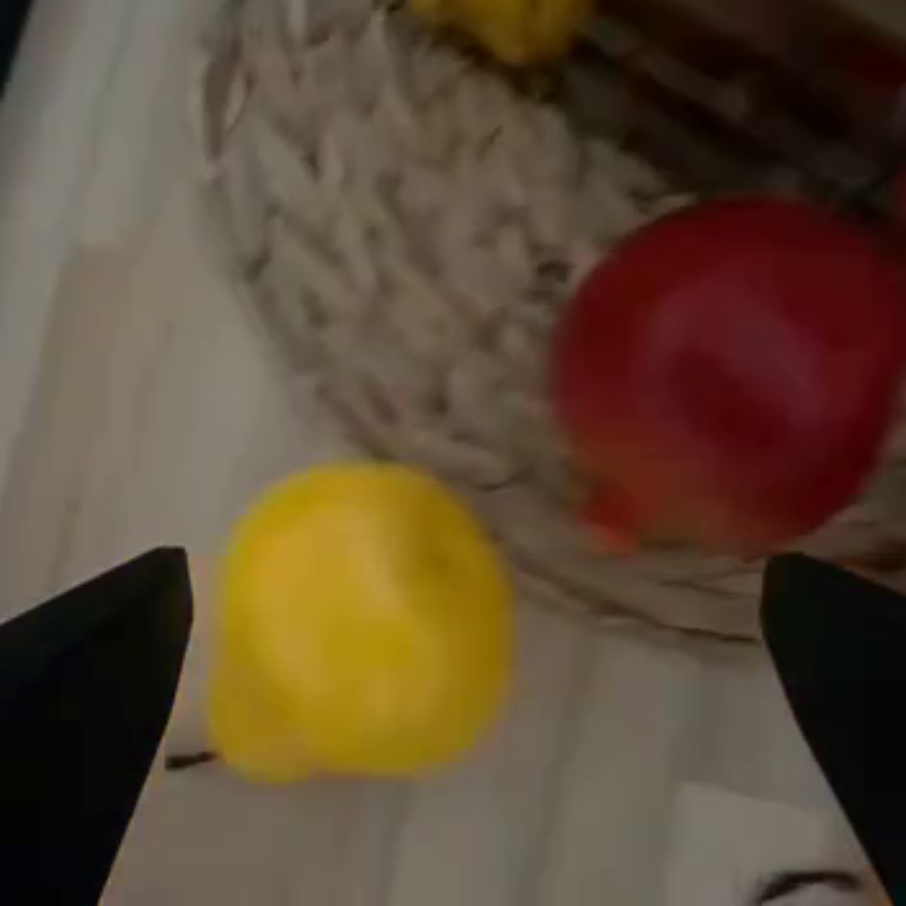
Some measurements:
- Quick one: is the yellow lemon at 359,621 under 6 inches wide? Return JSON.
- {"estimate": true}
